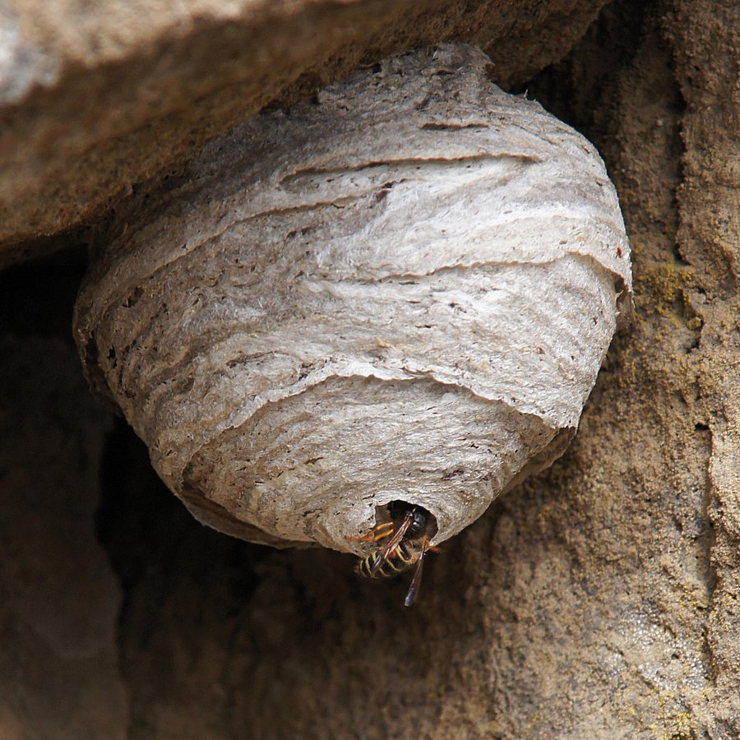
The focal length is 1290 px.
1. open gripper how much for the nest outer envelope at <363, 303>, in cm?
Approx. 8.8 cm
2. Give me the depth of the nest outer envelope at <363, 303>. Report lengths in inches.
Approx. 8.0 in
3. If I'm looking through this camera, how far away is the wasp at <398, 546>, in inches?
Approx. 9.0 in
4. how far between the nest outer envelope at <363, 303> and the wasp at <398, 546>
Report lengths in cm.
Approx. 4.9 cm
